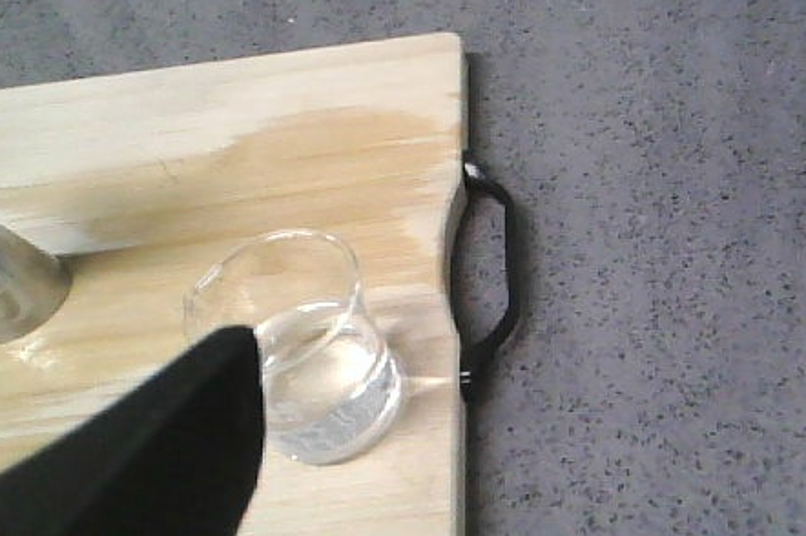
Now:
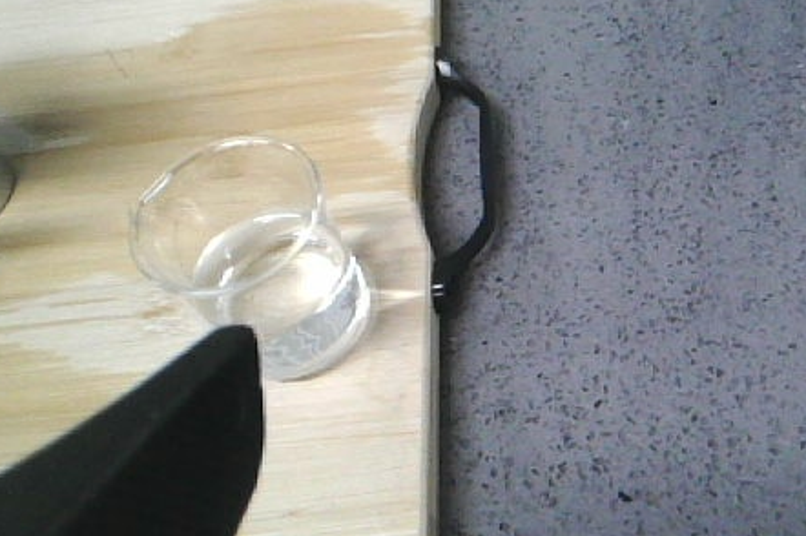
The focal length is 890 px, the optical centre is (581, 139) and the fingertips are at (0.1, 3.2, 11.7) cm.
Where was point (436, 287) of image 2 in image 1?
[464, 374]
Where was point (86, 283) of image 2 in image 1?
[134, 375]
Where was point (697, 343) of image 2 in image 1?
[716, 427]
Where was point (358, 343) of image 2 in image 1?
[390, 428]
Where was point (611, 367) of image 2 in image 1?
[633, 451]
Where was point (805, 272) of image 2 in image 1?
out of view
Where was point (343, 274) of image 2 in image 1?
[377, 361]
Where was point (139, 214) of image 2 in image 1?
[193, 301]
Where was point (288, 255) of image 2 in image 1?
[325, 342]
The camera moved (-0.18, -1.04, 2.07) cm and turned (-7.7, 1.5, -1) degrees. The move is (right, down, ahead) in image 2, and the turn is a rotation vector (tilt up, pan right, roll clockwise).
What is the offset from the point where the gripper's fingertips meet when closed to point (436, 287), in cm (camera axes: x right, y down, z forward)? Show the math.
In image 1: (464, 374)
Lens distortion: small
With the camera's turn undone = (464, 374) rotated by (7.7, -1.5, 1) degrees = (441, 248)
Parallax in y = 248 − 287 = -39 px
Pixels from centre = 248 − 139 = 109 px
Depth = (focal length × move down − pixels from centre × move ahead) / parallax = (890 × (-1.04) − 109 × 2.07) / (-39) = (-925.6 − 225.63) / (-39) = -1151.23 / (-39) = 29.5 cm
Right of the camera = (x − centre x) × depth / focal length = (436 − 581) × 29.5 / 890 = -4.8 cm
Down from the camera = (y − centre y) × depth / focal length = (287 − 139) × 29.5 / 890 = 4.9 cm
From the fingertips = (right, down, depth) − fingertips = (-4.8, 4.9, 29.5) − (0.1, 3.2, 11.7) = (-4.9, 1.7, 17.8) cm
Between the fingers? no
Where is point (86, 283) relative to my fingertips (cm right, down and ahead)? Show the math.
In image 1: (134, 375)
Lens distortion: small
With the camera's turn undone = (134, 375) rotated by (7.7, -1.5, 1) degrees = (113, 245)
Parallax in y = 245 − 283 = -38 px
Pixels from centre = 245 − 139 = 106 px
Depth = (focal length × move down − pixels from centre × move ahead) / parallax = (890 × (-1.04) − 106 × 2.07) / (-38) = (-925.6 − 219.42) / (-38) = -1145.02 / (-38) = 30.1 cm
Right of the camera ≈ -16.6 cm
Down from the camera ≈ 4.8 cm
From the fingertips = (right, down, depth) − fingertips = (-16.6, 4.8, 30.1) − (0.1, 3.2, 11.7) = (-16.7, 1.6, 18.4) cm
Between the fingers? no
